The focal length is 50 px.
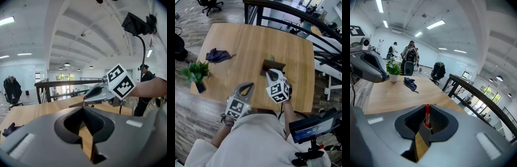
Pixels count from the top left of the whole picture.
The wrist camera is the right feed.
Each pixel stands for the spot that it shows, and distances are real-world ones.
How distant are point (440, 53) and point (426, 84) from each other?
601.4cm

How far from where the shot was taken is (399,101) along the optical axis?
29.5cm

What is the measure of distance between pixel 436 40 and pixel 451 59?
2.52 metres

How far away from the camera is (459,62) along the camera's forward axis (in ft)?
13.52

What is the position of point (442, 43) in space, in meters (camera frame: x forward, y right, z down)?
(4.173, 1.041, -4.121)

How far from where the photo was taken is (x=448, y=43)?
3841 mm

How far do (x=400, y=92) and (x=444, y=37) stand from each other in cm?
491.7

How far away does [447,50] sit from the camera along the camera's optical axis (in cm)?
477.6

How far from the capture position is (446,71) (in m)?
4.94

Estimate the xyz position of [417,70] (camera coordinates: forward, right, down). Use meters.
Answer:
(3.655, -1.292, -0.994)

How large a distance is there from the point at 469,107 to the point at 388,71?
3.373ft

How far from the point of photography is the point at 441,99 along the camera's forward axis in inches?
20.11

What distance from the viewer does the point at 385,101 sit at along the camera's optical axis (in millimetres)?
236

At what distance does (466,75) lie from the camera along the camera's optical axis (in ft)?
13.54

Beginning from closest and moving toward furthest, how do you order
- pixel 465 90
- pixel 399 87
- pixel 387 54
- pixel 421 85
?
pixel 399 87, pixel 421 85, pixel 387 54, pixel 465 90

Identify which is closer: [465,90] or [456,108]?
[456,108]

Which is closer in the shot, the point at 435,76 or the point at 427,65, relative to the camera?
the point at 435,76
